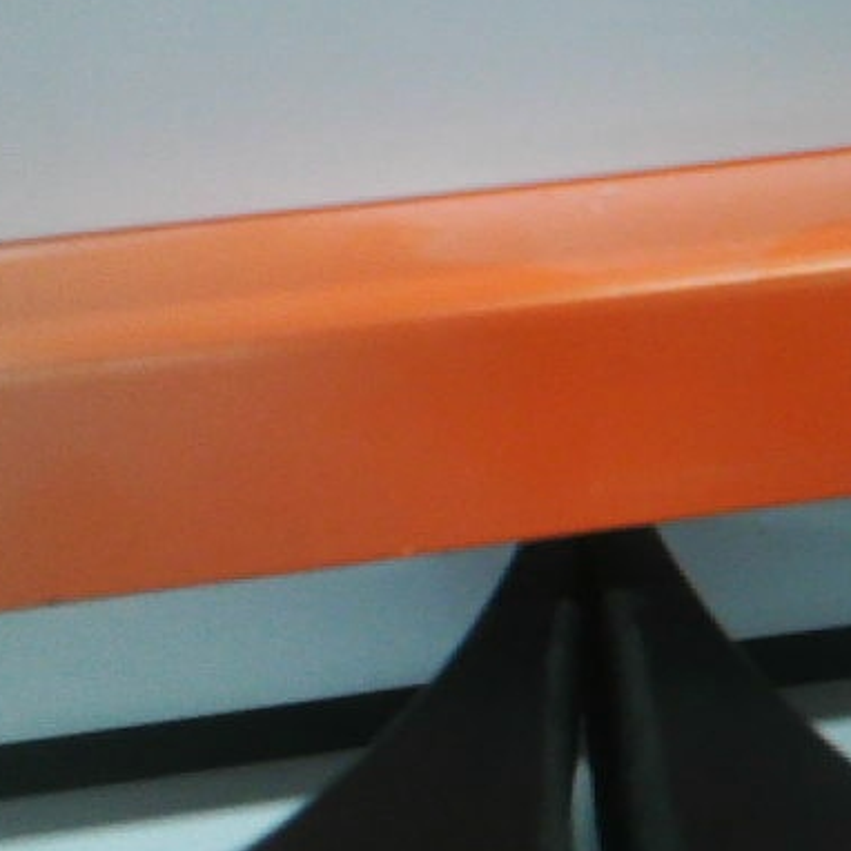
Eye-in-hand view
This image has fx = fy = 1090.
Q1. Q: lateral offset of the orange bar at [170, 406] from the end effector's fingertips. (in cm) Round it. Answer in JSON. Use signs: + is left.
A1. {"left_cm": 3}

